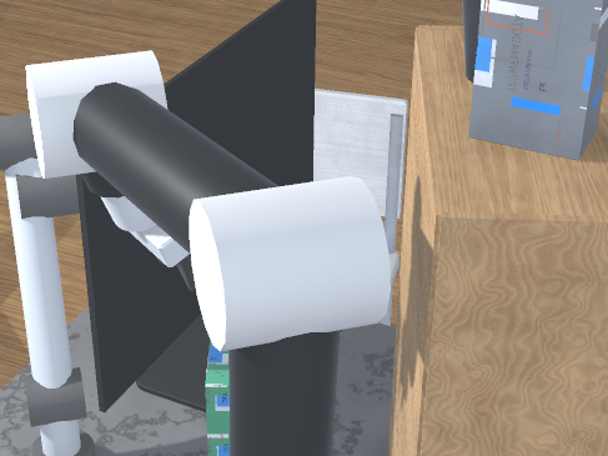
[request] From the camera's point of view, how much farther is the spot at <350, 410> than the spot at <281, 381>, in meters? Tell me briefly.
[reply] About 0.79m.
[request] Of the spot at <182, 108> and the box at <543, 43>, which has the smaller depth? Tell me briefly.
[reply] Pretty sure it's the box at <543, 43>.
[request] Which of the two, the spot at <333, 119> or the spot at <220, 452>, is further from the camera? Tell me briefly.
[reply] The more distant is the spot at <333, 119>.
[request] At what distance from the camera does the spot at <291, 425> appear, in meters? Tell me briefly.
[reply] Estimated at 0.86m.
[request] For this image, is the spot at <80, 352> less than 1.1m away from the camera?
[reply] No.
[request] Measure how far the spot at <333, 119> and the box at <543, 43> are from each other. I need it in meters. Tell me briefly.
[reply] They're about 1.76m apart.
